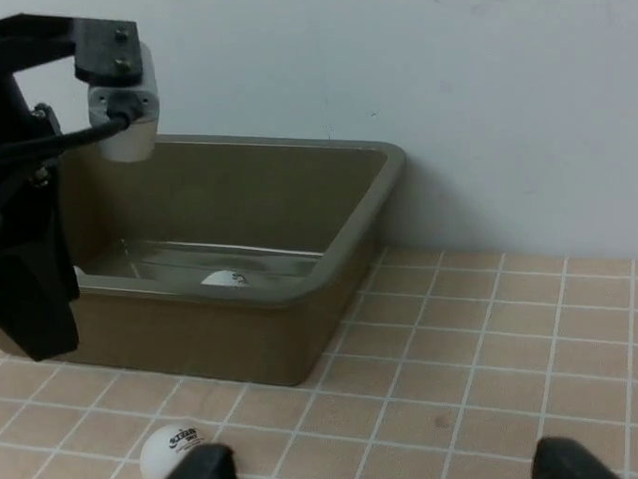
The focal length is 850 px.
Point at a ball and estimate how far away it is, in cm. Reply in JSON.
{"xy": [174, 439], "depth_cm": 47.2}
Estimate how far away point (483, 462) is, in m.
0.482
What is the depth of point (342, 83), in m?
0.648
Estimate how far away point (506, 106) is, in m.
0.619
